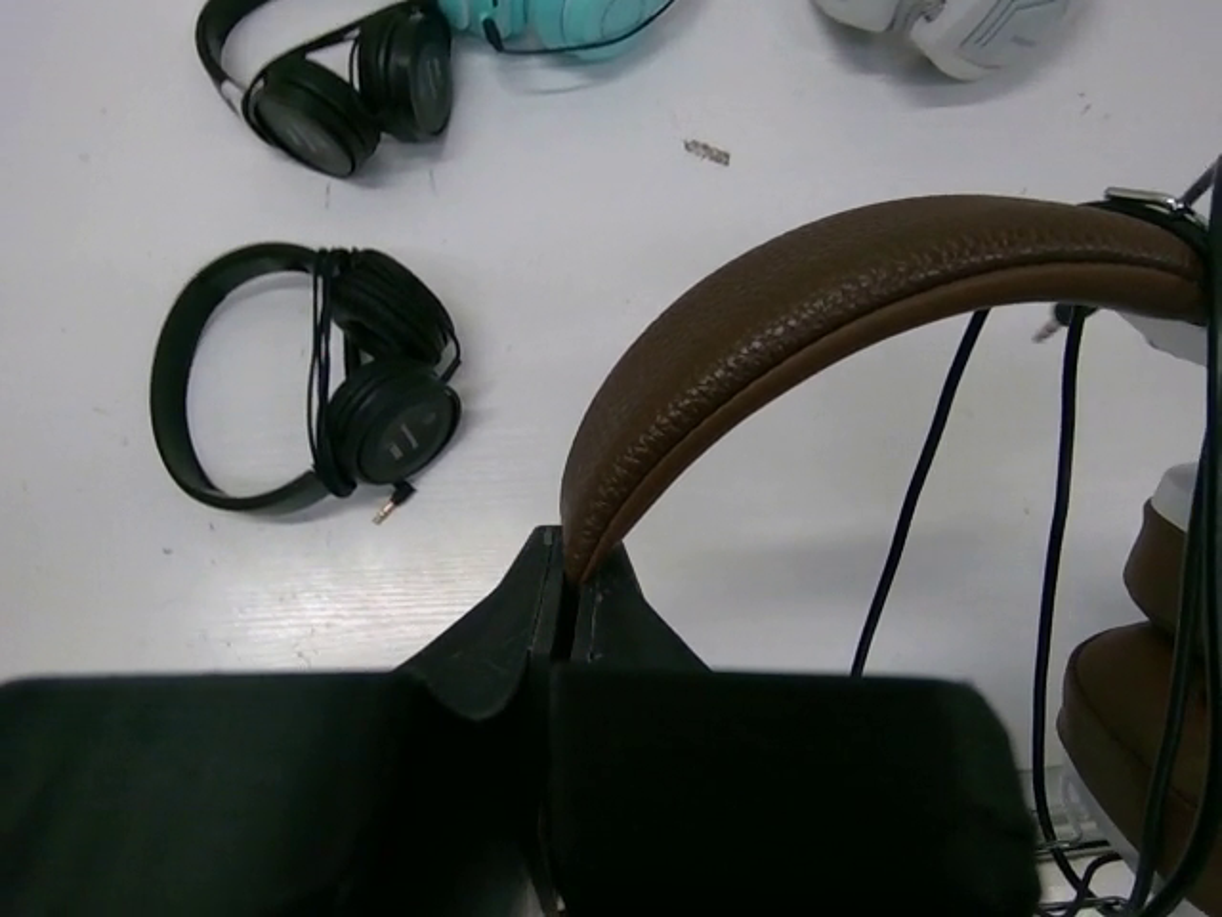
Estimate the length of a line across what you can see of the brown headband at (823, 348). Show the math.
Actual size ≈ 9.4 cm
Endpoints: (570, 454), (1143, 215)
Apparent size = sqrt((1143 - 570)^2 + (454 - 215)^2) = 621 px
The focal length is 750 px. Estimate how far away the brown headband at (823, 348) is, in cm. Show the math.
Depth = focal length * actual size / apparent size = 750 * 9.4 / 621 = 11.4 cm
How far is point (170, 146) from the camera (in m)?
0.462
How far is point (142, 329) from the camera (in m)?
0.432
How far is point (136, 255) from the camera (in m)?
0.443
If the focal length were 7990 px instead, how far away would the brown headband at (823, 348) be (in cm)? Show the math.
Depth = focal length * actual size / apparent size = 7990 * 9.4 / 621 = 120.9 cm
